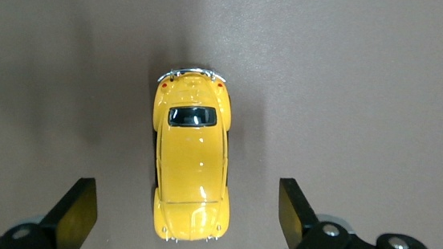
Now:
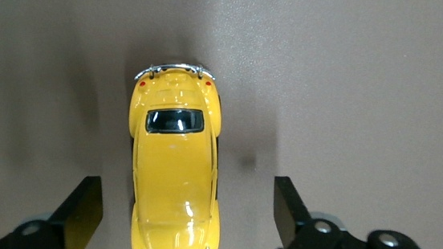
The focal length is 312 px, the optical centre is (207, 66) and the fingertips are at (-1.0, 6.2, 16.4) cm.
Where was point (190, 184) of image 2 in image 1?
[204, 171]
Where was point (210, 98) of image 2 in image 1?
[222, 97]
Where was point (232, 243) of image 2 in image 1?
[239, 225]
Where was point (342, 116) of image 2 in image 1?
[337, 114]
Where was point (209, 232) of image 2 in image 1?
[220, 213]
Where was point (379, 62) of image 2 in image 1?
[370, 66]
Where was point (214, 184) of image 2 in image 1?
[225, 171]
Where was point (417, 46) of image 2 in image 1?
[404, 52]
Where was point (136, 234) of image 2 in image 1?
[159, 213]
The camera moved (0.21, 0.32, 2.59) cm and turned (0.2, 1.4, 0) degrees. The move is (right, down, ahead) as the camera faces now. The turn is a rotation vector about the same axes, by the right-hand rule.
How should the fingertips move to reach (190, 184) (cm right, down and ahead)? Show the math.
Match in image 1: (204, 171)
Lens distortion: small
Without the rotation = (204, 171) rotated by (-0.2, -1.4, 0) degrees = (196, 172)
Shift in y = 172 - 184 = -12 px
Pixels from centre = 172 - 66 = 106 px
Depth = (focal length × move down - pixels from centre × move ahead) / shift = (312 × 0.32 - 106 × 2.59) / (-12) = (99.84 - 274.54) / (-12) = -174.7 / (-12) = 14.6 cm
Right of the camera = (x - centre x) × depth / focal length = (190 - 207) × 14.6 / 312 = -0.8 cm
Down from the camera = (y - centre y) × depth / focal length = (184 - 66) × 14.6 / 312 = 5.5 cm
Offset = (right, down, depth) - fingertips = (-0.8, 5.5, 14.6) - (-1.0, 6.2, 16.4) = (0.2, -0.7, -1.8) cm
Between the fingers? yes
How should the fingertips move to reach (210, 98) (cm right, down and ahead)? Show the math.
Match in image 1: (222, 97)
Lens distortion: small
Without the rotation = (222, 97) rotated by (-0.2, -1.4, 0) degrees = (214, 98)
Shift in x = 214 - 210 = 4 px, too small to triangulate
Depth by eye ≈ 14.8 cm
Right of the camera = (x - centre x) × depth / focal length = (210 - 207) × 14.8 / 312 = 0.1 cm
Down from the camera = (y - centre y) × depth / focal length = (98 - 66) × 14.8 / 312 = 1.5 cm
Offset = (right, down, depth) - fingertips = (0.1, 1.5, 14.8) - (-1.0, 6.2, 16.4) = (1.1, -4.7, -1.6) cm
Between the fingers? no
